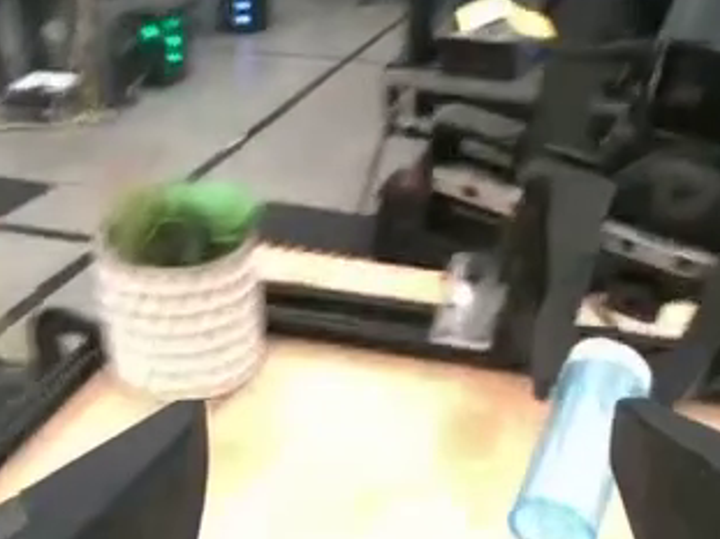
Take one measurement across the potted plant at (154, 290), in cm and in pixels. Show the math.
Physical span ≈ 12.8 cm
Opposite edges: (95, 293), (260, 287)
Span in the image = sqrt((260 - 95)^2 + (293 - 287)^2) = 165 px
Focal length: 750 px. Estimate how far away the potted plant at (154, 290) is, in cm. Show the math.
Distance from the camera = focal length * physical span / span in the image = 750 * 12.8 / 165 = 58.2 cm
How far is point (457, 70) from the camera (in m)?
1.088
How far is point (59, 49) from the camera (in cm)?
444.5
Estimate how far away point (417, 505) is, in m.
0.522
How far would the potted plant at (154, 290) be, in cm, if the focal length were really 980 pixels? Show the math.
Distance from the camera = focal length * physical span / span in the image = 980 * 12.8 / 165 = 76.0 cm
